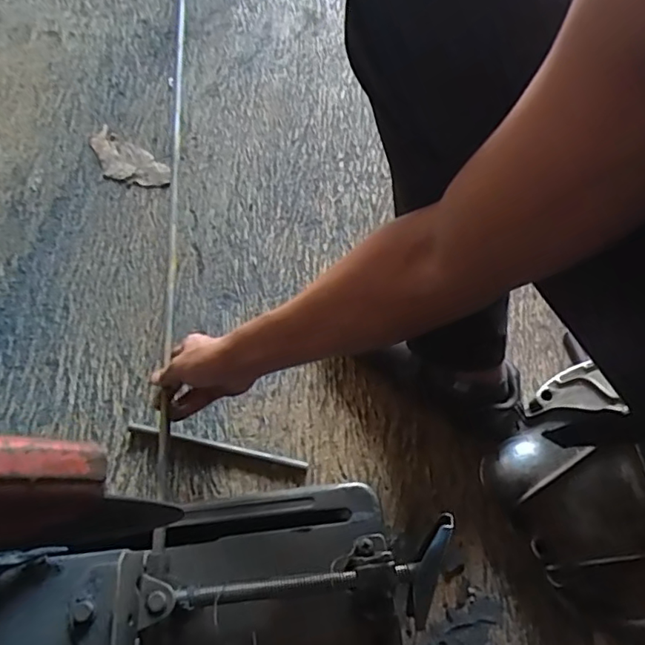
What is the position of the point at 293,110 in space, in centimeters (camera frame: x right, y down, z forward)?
(-4.6, -33.4, 87.3)

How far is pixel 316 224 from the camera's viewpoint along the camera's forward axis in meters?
0.785

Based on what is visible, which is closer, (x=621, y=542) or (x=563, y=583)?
(x=621, y=542)

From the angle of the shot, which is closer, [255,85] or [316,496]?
[316,496]

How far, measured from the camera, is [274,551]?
1.780ft

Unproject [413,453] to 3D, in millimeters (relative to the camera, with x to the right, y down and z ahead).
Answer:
(108, 156, 650)

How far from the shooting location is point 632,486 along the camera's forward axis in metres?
0.484

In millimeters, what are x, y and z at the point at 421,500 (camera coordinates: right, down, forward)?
(115, 206, 630)

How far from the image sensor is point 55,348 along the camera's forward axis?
28.25 inches

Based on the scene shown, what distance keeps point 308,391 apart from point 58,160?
0.532 meters

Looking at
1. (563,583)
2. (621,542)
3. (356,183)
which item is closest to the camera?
(621,542)

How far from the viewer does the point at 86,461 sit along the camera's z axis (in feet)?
0.732

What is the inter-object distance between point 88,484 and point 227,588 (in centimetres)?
33.0

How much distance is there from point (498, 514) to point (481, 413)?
0.386 ft

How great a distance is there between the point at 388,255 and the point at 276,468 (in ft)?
1.079

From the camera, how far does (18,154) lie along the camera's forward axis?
0.858 meters

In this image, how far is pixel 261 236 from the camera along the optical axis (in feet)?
2.551

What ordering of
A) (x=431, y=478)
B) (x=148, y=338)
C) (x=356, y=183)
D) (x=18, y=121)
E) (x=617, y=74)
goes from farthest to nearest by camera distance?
1. (x=18, y=121)
2. (x=356, y=183)
3. (x=148, y=338)
4. (x=431, y=478)
5. (x=617, y=74)

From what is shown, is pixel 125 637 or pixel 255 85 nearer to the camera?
pixel 125 637

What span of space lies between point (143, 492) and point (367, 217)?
470mm

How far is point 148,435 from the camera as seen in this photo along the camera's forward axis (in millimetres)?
660

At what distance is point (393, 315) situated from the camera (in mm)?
428

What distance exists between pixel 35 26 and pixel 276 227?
2.030ft
